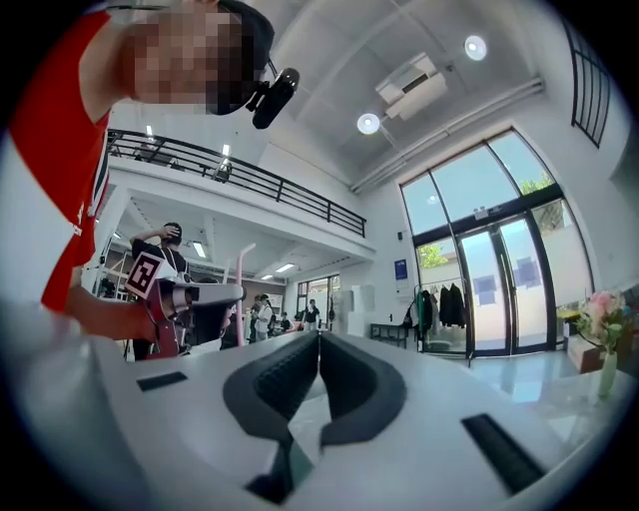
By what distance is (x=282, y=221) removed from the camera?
8.829 ft

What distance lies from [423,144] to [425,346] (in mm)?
4656

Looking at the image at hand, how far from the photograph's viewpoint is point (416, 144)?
279.5cm

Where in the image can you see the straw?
[239, 264]

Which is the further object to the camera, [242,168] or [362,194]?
[362,194]

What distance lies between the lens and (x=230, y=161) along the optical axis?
278.5cm

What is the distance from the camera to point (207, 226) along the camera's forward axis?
2604mm

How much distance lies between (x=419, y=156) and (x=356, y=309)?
14.180ft

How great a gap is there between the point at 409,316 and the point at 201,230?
495.6 cm

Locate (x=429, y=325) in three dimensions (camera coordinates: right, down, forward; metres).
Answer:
(1.950, 1.262, 2.250)

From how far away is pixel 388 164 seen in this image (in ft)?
11.35

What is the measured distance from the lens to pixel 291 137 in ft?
11.89

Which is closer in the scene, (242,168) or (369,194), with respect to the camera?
(242,168)

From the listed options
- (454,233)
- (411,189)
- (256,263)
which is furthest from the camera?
(256,263)

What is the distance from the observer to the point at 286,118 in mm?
3391

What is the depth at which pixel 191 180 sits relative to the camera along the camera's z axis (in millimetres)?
1855

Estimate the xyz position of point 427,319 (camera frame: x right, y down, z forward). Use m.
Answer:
(1.910, 1.151, 2.282)

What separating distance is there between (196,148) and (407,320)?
5571 mm
